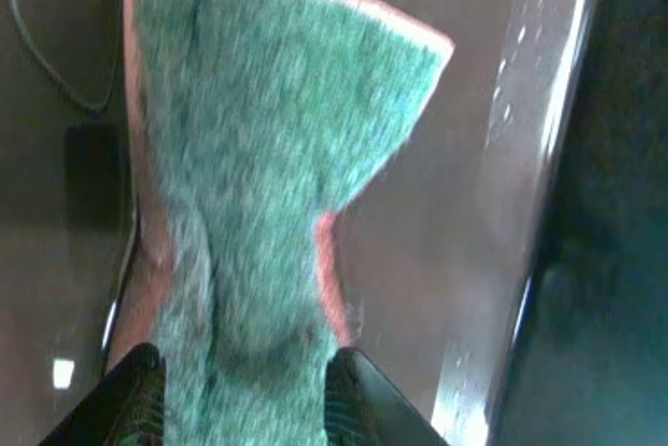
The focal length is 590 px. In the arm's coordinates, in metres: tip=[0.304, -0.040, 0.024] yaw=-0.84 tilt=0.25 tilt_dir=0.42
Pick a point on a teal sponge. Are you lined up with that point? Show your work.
Teal sponge: pixel (284, 69)
Where the gripper would land: (240, 358)
Offset right in the picture ≈ 0.007 m
Offset up in the picture ≈ 0.049 m
Picture right, in the arm's axes = (cos(yaw), sin(yaw)) = (cos(-0.84), sin(-0.84)) = (0.667, -0.745)
Picture up, in the arm's axes = (-sin(yaw), cos(yaw)) = (0.745, 0.667)
Move = offset right × picture right + offset up × picture up = 0.007 × (0.667, -0.745) + 0.049 × (0.745, 0.667) = (0.041, 0.027) m
Goal = tip + move = (0.304, -0.040) + (0.041, 0.027) = (0.345, -0.013) m
Distance to move = √(0.041² + 0.027²) = 0.049 m
Lined up (within 0.02 m)? 0.049 ≥ 0.02, so no
